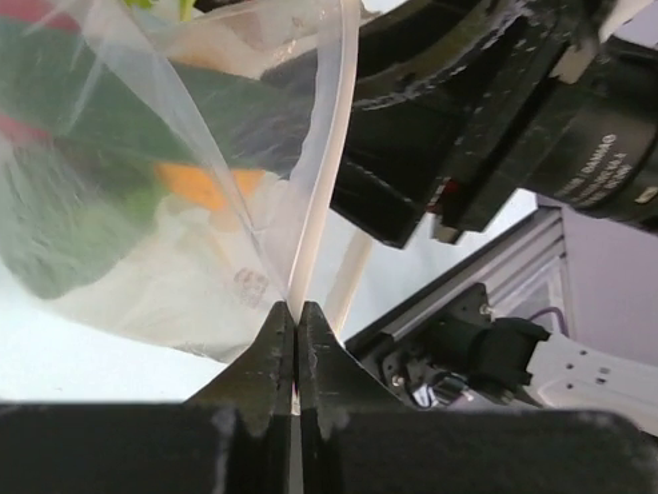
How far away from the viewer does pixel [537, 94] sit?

Estimated at 15.0 cm.

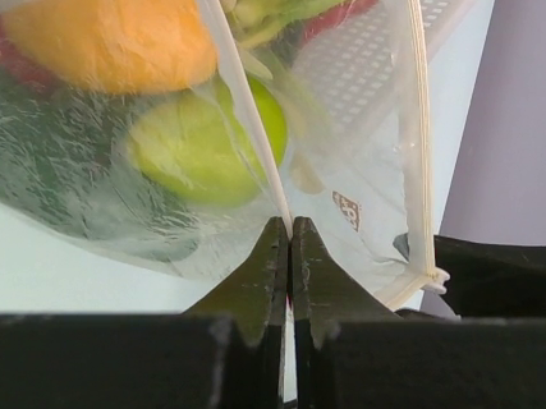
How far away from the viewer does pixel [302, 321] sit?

Estimated at 7.8 cm.

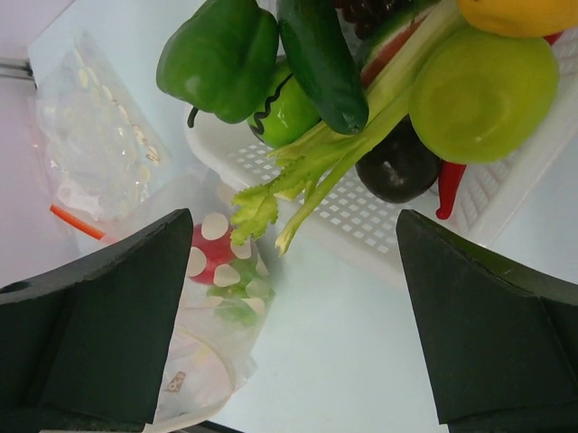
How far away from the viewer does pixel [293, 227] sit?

Estimated at 26.9 cm.

